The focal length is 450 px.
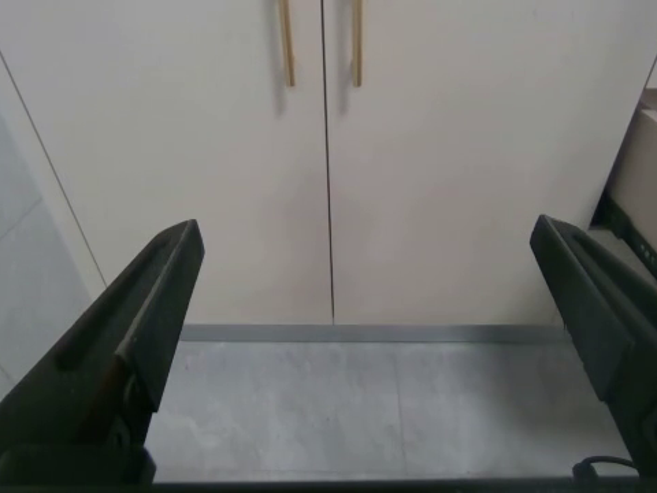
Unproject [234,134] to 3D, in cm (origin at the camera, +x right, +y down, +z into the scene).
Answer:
(-13.0, -15.5, 61.8)

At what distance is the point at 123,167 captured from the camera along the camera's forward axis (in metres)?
0.651

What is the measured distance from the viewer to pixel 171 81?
0.573 meters

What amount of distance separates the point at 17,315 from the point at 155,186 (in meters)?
0.264

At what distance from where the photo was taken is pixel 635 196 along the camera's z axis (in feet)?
1.990

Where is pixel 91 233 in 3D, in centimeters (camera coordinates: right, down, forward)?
(-38.7, -2.1, 72.6)

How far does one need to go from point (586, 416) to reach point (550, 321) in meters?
0.190

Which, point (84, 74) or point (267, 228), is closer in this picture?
point (84, 74)

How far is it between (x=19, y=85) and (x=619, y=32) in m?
0.755

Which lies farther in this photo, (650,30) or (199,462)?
(199,462)

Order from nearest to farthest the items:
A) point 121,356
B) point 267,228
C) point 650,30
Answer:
1. point 121,356
2. point 650,30
3. point 267,228

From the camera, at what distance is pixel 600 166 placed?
0.638 meters

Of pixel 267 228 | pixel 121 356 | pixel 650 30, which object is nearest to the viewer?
pixel 121 356

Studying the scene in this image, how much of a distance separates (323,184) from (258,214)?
11.7 cm

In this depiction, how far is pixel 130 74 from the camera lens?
1.862 ft

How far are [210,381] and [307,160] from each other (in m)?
0.514

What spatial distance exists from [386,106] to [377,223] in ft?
0.635

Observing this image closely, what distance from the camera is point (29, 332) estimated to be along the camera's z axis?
650mm

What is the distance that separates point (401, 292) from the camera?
808 millimetres

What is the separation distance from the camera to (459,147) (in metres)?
0.625

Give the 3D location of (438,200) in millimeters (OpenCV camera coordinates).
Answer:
(169, -71, 682)

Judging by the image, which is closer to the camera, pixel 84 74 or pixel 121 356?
pixel 121 356

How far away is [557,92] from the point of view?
22.55 inches
